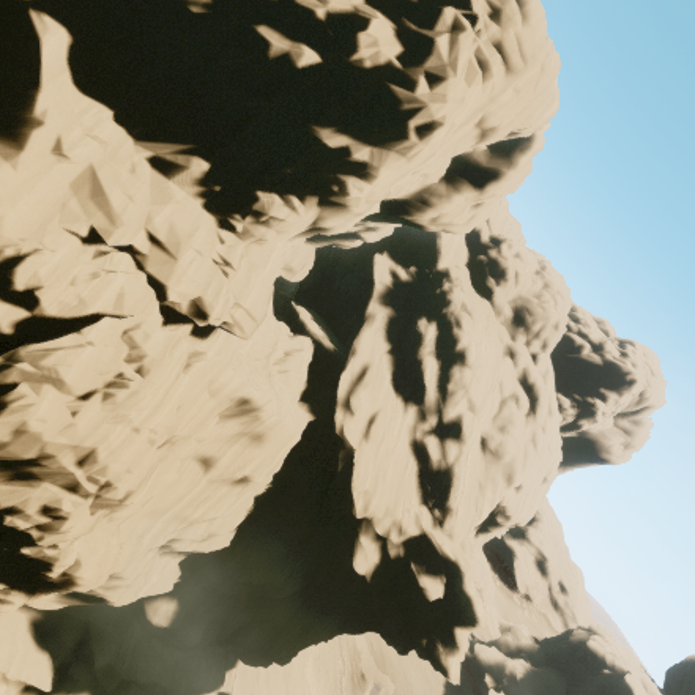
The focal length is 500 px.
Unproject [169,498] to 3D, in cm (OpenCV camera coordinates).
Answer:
(-860, 746, 2511)

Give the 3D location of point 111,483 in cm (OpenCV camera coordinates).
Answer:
(-884, 518, 1963)

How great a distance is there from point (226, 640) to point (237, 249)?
26290mm

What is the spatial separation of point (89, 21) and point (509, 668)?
76.4 metres

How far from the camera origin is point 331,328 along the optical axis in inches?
1639

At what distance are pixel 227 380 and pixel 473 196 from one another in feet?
55.0

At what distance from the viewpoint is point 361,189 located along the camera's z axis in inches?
837

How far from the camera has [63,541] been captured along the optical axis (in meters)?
20.3

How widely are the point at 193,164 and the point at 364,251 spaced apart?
2586cm

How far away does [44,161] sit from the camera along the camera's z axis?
1703cm

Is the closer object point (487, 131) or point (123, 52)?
point (123, 52)

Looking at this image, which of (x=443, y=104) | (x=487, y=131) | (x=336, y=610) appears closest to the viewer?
(x=443, y=104)

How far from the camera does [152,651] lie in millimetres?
32130

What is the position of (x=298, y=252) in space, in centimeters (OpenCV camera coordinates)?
(-333, -671, 3713)

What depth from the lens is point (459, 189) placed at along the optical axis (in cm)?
2768

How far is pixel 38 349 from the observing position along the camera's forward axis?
15843 millimetres

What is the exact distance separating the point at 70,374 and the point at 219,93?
11.0 m

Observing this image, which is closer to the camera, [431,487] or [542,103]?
[542,103]

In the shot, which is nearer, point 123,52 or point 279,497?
point 123,52

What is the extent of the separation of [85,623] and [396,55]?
3356 cm

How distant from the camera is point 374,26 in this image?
728 inches

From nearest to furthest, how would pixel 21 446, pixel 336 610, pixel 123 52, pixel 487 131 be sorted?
1. pixel 21 446
2. pixel 123 52
3. pixel 487 131
4. pixel 336 610

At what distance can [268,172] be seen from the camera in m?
20.7
